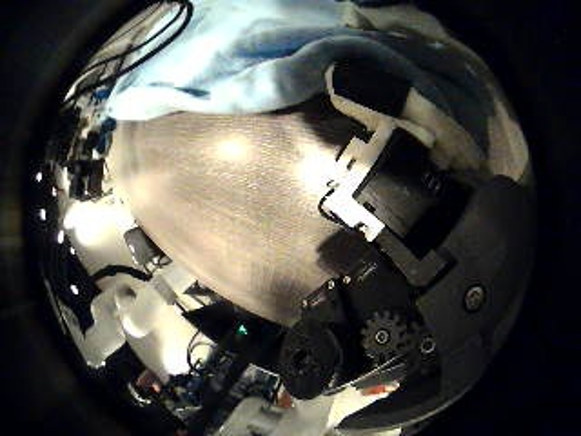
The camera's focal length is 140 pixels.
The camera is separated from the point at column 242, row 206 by 10.3 cm.
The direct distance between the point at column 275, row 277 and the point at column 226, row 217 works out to 7.3 cm.
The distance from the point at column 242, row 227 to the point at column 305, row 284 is 7.6 cm.
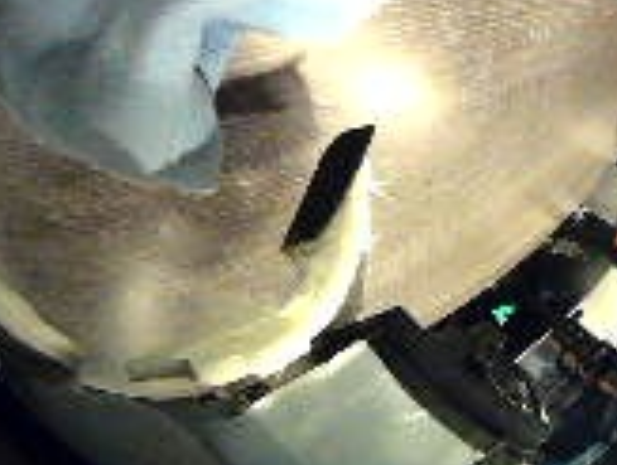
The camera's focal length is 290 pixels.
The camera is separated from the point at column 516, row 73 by 9.1 cm.
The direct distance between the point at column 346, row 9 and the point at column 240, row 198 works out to 6.9 cm.
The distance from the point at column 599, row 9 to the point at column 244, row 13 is 19.3 cm.
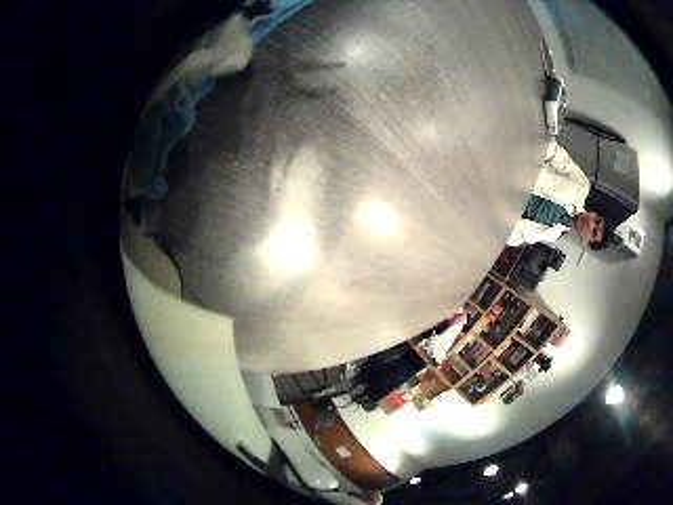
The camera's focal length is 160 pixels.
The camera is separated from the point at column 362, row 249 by 12.9 cm.
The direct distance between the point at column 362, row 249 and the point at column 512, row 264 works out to 209.0 cm.
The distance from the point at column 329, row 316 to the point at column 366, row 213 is 11.7 cm.
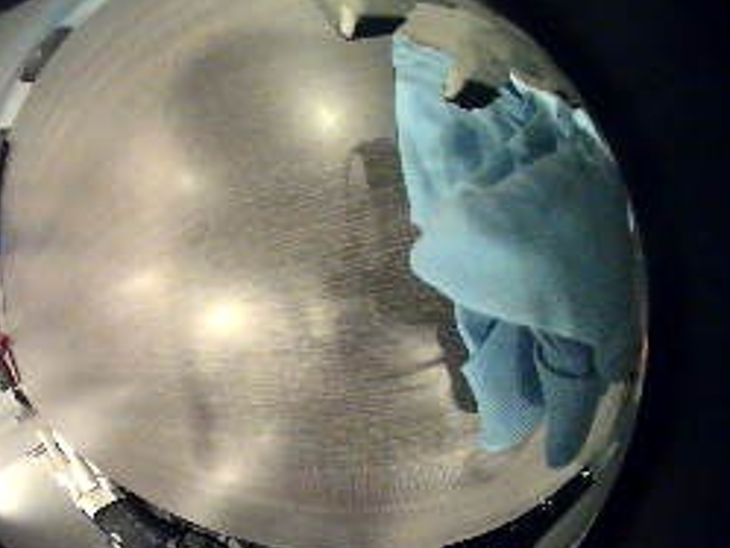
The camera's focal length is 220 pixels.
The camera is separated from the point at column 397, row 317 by 10.1 cm.
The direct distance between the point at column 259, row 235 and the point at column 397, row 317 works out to 7.2 cm.
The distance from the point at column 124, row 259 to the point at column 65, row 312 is 13.8 cm.
